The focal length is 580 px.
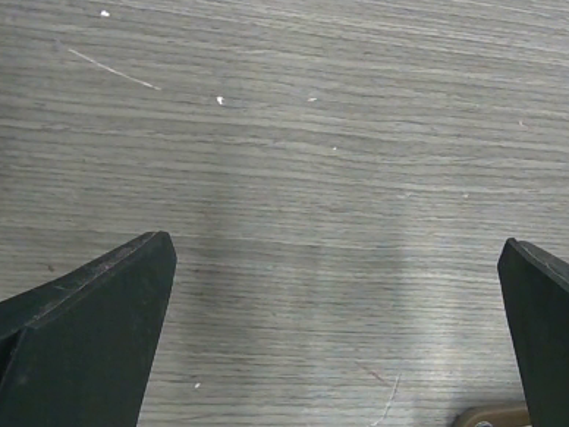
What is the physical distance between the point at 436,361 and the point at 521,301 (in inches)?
4.06

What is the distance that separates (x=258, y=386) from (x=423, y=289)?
0.240ft

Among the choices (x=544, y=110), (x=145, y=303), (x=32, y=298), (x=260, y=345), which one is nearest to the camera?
(x=32, y=298)

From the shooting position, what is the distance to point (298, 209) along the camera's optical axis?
226 millimetres

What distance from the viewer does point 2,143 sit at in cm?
21.8

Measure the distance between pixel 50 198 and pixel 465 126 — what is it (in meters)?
0.166

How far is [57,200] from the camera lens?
0.218 metres

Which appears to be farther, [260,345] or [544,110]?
[544,110]

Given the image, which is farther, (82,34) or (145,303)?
(82,34)

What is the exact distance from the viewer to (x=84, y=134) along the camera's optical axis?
22.2 cm

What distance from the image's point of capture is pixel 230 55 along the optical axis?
0.231 metres

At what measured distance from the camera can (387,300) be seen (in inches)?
8.86

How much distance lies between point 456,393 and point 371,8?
16.3 cm

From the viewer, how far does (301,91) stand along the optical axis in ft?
0.762

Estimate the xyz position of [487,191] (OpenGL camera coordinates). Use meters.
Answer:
(0.086, 0.009, -0.235)

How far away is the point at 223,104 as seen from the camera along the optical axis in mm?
228

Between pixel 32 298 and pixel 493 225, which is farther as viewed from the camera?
pixel 493 225

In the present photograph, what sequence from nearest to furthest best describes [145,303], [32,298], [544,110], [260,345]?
[32,298] → [145,303] → [260,345] → [544,110]

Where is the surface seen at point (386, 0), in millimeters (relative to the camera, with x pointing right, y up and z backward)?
(44, 92, -241)

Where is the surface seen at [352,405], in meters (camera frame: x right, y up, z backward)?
(0.026, -0.072, -0.219)

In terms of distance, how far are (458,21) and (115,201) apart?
162mm

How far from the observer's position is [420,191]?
232mm

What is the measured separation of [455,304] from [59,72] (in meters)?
0.178
